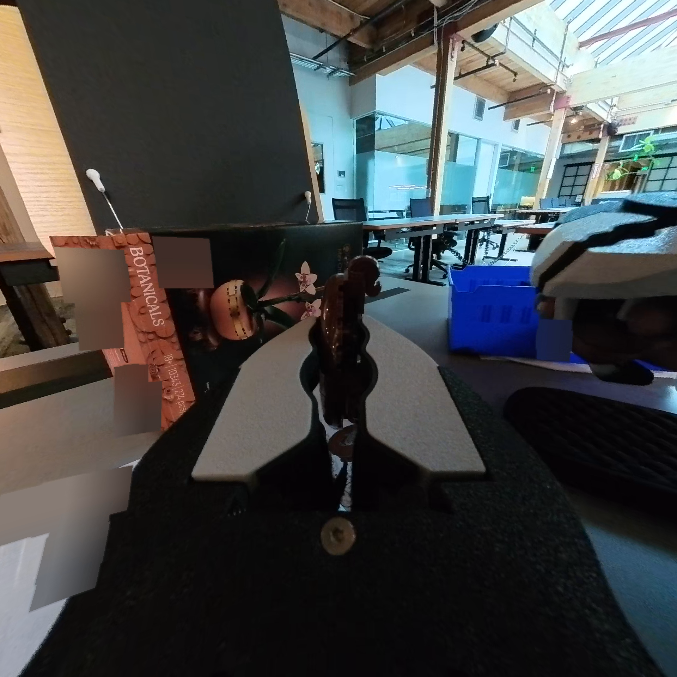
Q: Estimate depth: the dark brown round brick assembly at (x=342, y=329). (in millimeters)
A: ~117mm.
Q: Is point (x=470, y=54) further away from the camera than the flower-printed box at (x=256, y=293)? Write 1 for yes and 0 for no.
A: 1
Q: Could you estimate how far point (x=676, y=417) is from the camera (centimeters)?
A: ~26.2cm.
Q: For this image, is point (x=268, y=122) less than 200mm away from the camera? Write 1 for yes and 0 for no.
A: 0
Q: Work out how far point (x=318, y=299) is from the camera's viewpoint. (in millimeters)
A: ~351mm.
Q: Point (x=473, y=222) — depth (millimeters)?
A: ~3435mm.
